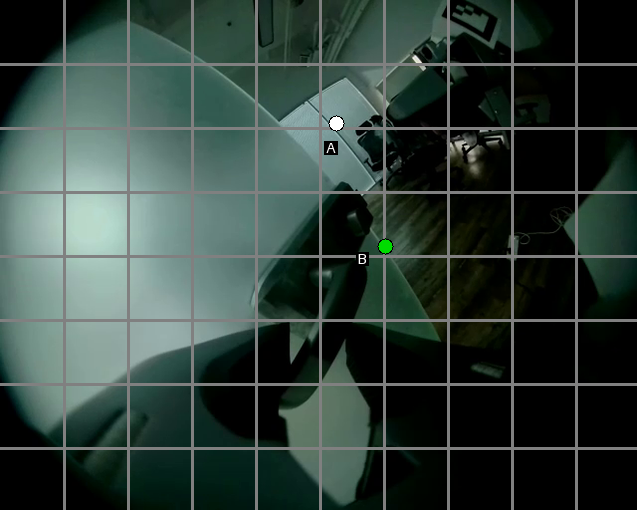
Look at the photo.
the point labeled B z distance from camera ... 5 feet
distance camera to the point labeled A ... 8 feet
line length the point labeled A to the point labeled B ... 9 feet
